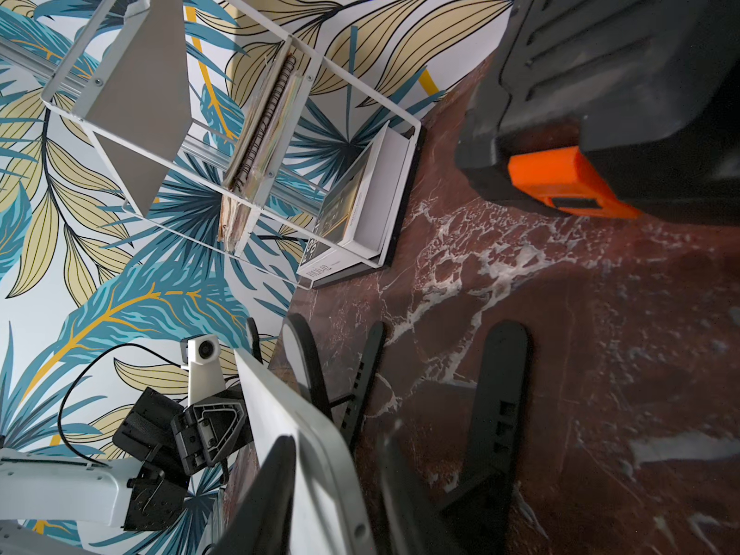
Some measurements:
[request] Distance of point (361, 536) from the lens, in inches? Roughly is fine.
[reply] roughly 3 in
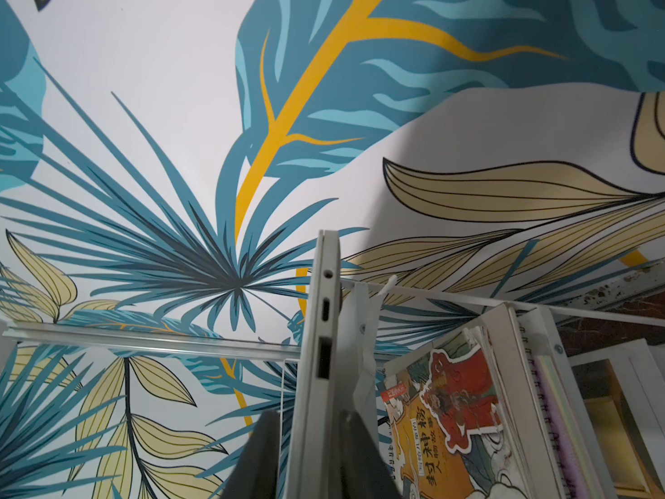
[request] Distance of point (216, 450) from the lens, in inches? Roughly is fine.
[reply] roughly 24 in
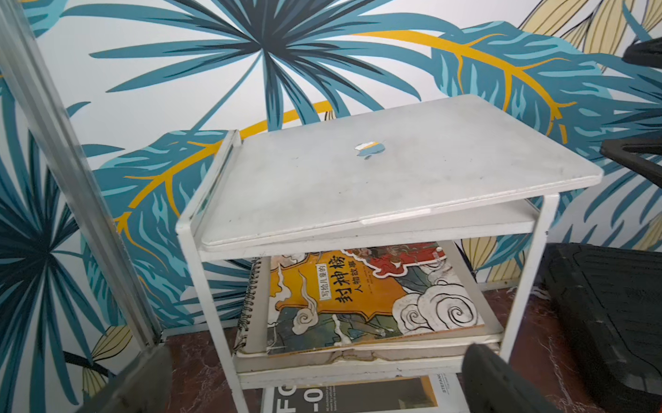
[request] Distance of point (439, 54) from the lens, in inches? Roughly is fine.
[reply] roughly 18 in
